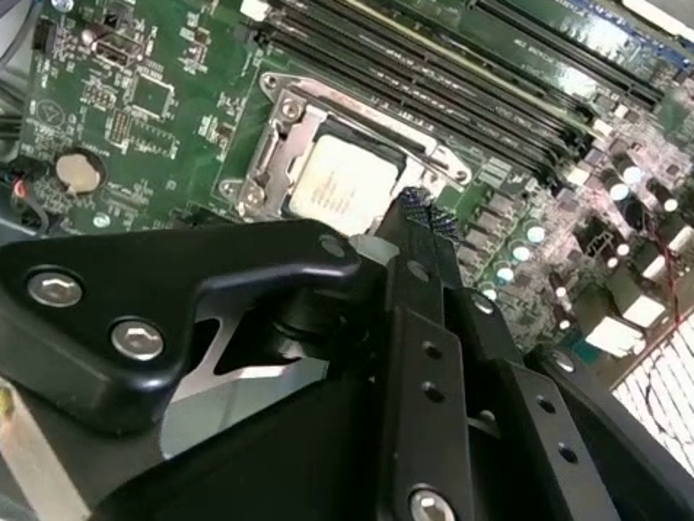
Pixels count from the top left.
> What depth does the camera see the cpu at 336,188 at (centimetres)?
~26.5 cm
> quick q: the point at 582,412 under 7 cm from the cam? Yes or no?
no
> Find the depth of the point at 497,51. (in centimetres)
~23.4 cm
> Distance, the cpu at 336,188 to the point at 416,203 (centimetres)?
~10.7 cm
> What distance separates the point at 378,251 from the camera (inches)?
~5.2 in
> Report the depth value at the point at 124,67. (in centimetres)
~25.1 cm
